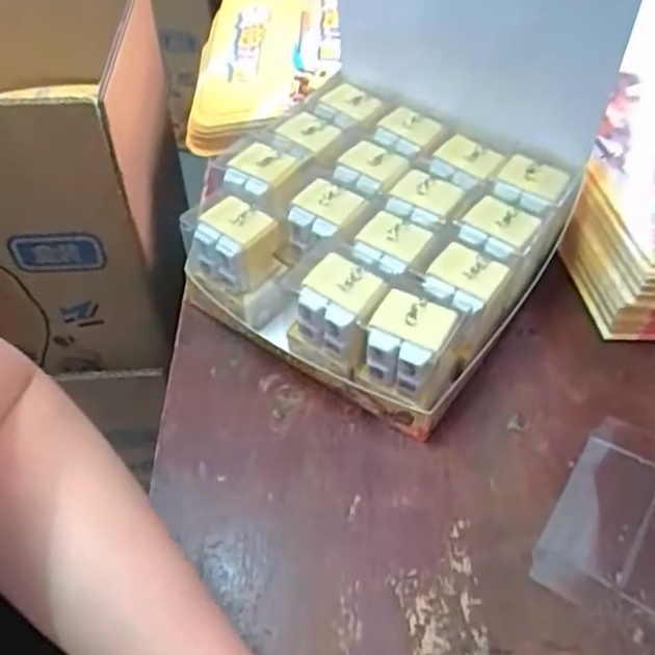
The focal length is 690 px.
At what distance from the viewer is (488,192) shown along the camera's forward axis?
0.454m

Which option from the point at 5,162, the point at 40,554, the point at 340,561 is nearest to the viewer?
the point at 40,554

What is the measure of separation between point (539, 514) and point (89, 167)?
0.410 meters

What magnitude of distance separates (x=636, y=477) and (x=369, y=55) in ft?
1.125

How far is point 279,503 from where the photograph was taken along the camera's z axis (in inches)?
16.52

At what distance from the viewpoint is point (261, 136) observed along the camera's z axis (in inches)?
19.47

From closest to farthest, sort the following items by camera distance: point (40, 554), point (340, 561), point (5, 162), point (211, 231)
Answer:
point (40, 554) → point (340, 561) → point (211, 231) → point (5, 162)

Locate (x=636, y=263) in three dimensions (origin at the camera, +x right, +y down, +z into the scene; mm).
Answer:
(192, -40, 430)

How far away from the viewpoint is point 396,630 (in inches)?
14.71

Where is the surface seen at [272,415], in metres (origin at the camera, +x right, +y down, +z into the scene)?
(-0.036, 0.058, 0.455)

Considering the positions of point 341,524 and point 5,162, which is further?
point 5,162

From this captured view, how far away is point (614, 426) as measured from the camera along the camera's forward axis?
43.7 cm

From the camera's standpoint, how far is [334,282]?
1.356 ft

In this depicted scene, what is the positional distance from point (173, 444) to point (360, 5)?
0.298 m

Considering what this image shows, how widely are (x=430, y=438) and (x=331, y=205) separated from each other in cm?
16.3

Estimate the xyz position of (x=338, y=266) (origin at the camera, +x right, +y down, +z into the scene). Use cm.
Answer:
(0.7, -3.7, 42.3)

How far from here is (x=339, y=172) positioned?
1.546 ft

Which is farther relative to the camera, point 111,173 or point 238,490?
point 111,173

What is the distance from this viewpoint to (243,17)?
0.611 metres

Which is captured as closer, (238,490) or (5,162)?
(238,490)

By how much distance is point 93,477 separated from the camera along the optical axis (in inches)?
12.35

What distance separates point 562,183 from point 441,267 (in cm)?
10.5

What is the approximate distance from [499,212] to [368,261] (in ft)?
0.301
